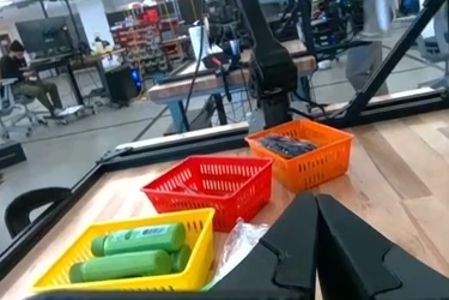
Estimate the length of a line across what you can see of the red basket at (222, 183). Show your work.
True size ≈ 15.9 cm
Opposite edges: (146, 193), (269, 193)
Apparent size = 269 - 146 = 123 px
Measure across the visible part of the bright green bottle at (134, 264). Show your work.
True size ≈ 10.0 cm
Opposite edges: (70, 271), (170, 261)
Apparent size = √((170 - 70)² + (271 - 261)²) = 100 px
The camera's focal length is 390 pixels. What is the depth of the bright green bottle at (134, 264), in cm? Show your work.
Distance from the camera = focal length × true size / apparent size = 390 × 10.0 / 100 = 39.0 cm
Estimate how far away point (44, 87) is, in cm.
425.5
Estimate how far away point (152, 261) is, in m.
0.362
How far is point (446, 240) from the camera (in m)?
0.383
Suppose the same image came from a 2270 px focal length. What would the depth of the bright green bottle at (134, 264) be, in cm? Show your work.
Distance from the camera = focal length × true size / apparent size = 2270 × 10.0 / 100 = 227.0 cm
